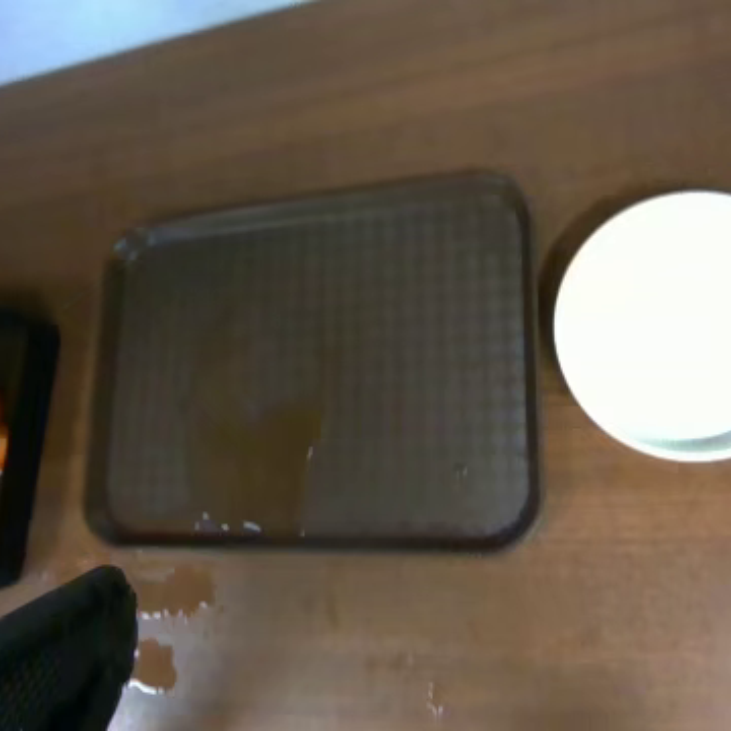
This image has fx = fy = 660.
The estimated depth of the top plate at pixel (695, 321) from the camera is 0.474 m.
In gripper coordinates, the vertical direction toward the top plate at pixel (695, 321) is down.
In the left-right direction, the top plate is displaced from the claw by 0.178 m right.
